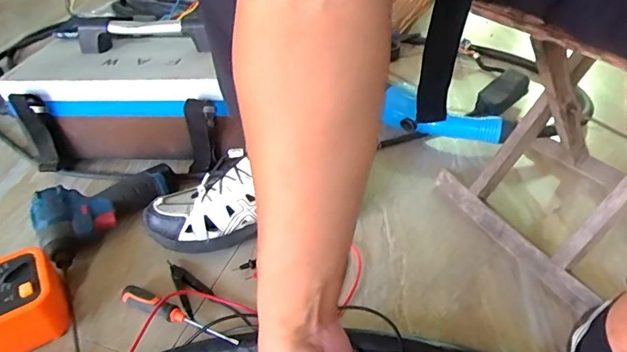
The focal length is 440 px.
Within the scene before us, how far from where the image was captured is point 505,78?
0.829 metres

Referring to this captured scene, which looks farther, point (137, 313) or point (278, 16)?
point (137, 313)

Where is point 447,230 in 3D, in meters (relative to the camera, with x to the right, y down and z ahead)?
(0.180, 0.073, 0.588)

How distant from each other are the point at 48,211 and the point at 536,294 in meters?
0.619

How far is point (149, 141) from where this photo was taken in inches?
28.29

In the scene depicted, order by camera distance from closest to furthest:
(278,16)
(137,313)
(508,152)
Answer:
(278,16) → (137,313) → (508,152)

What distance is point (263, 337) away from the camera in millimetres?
318

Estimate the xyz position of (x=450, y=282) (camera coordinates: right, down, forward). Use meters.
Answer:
(0.162, 0.126, 0.521)

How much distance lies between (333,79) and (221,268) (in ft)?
1.235

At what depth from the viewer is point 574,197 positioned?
0.623 metres

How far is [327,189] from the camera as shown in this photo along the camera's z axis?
279mm

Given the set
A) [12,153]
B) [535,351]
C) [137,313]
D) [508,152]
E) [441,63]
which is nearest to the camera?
[441,63]

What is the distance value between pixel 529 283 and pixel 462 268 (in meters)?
0.075

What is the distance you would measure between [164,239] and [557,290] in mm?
469

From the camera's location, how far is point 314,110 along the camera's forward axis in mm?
257

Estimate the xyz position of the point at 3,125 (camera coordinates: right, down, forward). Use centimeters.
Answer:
(-63.1, -10.3, 89.1)

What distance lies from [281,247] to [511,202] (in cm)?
44.0

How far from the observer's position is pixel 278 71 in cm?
25.1

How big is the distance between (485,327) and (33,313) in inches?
18.90

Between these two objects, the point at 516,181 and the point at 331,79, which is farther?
the point at 516,181

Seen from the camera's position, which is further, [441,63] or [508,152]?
[508,152]

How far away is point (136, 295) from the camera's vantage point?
0.503 meters

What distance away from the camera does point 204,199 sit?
54.5cm
